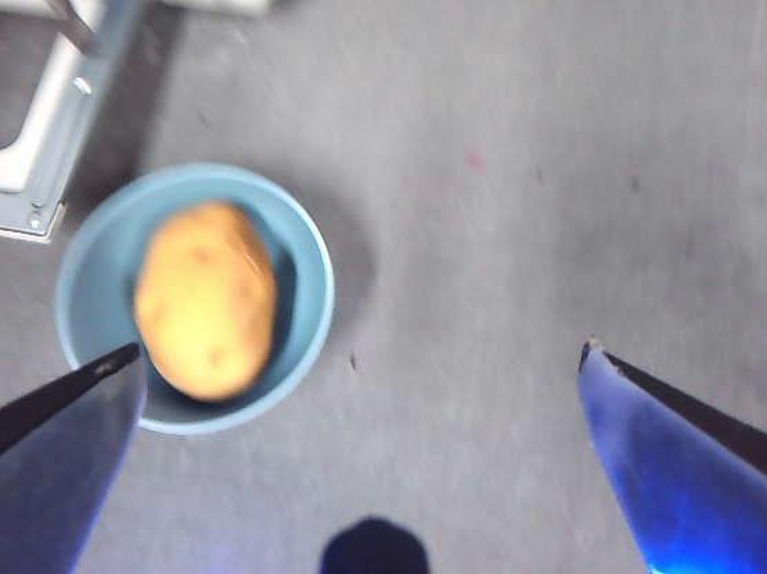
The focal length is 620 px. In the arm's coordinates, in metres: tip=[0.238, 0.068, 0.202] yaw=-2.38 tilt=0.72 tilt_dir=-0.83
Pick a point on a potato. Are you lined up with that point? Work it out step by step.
Potato: at (206, 282)
Where the gripper would land if lowered straight down: (352, 422)
Error right in the image ~ -0.068 m
Error up in the image ~ 0.056 m
Image right, in the arm's axes = (cos(yaw), sin(yaw)) = (cos(-2.38), sin(-2.38)) = (-0.724, -0.690)
Image up, in the arm's axes = (-sin(yaw), cos(yaw)) = (0.690, -0.724)
Move = error right * image right + error up * image up = -0.068 * (-0.724, -0.690) + 0.056 * (0.690, -0.724) = (0.088, 0.006) m
Target = tip + move = (0.238, 0.068) + (0.088, 0.006) = (0.326, 0.074) m
Length of the move = sqrt(0.088**2 + 0.006**2) = 0.088 m
Lined up (within 0.02 m)? 0.088 >= 0.02, so no
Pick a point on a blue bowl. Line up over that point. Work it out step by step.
Blue bowl: at (105, 255)
Where the gripper would land if lowered straight down: (352, 422)
Error right in the image ~ -0.121 m
Error up in the image ~ 0.074 m
Image right, in the arm's axes = (cos(yaw), sin(yaw)) = (cos(-2.38), sin(-2.38)) = (-0.724, -0.690)
Image up, in the arm's axes = (-sin(yaw), cos(yaw)) = (0.690, -0.724)
Move = error right * image right + error up * image up = -0.121 * (-0.724, -0.690) + 0.074 * (0.690, -0.724) = (0.139, 0.030) m
Target = tip + move = (0.238, 0.068) + (0.139, 0.030) = (0.377, 0.098) m
Length of the move = sqrt(0.139**2 + 0.030**2) = 0.142 m
Lined up already (within 0.02 m)? 0.142 >= 0.02, so no
